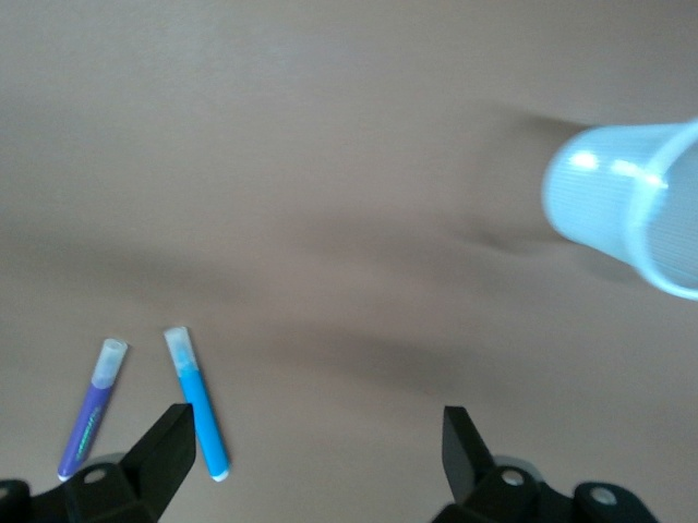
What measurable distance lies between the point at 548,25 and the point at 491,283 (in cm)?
17.0

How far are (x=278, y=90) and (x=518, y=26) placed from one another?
15.5 cm

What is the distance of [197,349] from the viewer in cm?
31.8

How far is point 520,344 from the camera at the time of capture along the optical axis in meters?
0.317

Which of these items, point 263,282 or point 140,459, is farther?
point 263,282

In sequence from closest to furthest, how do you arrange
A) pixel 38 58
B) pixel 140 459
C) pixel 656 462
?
pixel 140 459 → pixel 38 58 → pixel 656 462

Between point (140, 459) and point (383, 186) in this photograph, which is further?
point (383, 186)

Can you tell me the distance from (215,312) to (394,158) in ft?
0.554

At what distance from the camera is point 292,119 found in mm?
274

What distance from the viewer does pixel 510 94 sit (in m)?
0.270

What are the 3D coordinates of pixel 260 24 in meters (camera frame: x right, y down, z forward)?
(-0.057, -0.148, 0.259)

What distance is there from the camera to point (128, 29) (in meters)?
0.260

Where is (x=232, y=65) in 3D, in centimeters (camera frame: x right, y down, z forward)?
(-7.5, -12.5, 26.6)

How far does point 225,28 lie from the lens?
0.260 metres

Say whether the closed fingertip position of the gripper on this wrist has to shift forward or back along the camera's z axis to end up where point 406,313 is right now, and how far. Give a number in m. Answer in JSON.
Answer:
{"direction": "forward", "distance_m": 0.146}

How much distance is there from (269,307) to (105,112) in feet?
0.555

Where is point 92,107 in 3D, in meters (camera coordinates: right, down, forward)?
(-0.169, -0.102, 0.272)

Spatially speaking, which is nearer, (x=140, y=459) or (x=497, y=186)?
(x=140, y=459)

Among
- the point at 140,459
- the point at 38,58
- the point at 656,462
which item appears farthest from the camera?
the point at 656,462

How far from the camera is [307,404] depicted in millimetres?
331

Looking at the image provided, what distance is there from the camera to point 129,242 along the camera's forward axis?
296mm

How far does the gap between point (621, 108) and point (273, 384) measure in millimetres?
310

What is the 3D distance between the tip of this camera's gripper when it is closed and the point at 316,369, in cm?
16.1

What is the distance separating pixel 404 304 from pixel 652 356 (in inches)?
7.75

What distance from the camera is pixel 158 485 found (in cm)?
12.1

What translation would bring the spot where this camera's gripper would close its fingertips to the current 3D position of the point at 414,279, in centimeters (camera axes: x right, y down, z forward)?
(5.6, -4.8, 13.9)

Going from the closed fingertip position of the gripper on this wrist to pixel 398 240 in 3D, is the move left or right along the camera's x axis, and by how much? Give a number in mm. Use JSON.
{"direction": "right", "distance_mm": 44}
